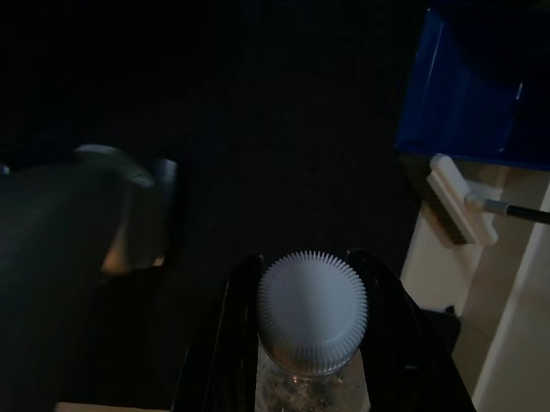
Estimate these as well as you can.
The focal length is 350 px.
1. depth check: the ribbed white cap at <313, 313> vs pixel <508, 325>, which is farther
Pixel <508, 325>
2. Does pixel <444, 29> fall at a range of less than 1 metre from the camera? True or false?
True
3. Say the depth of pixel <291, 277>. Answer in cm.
8.2 centimetres
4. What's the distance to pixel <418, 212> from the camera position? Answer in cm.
64.1 centimetres
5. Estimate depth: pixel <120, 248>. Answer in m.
0.268 metres
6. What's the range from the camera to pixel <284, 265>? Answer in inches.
3.3 inches
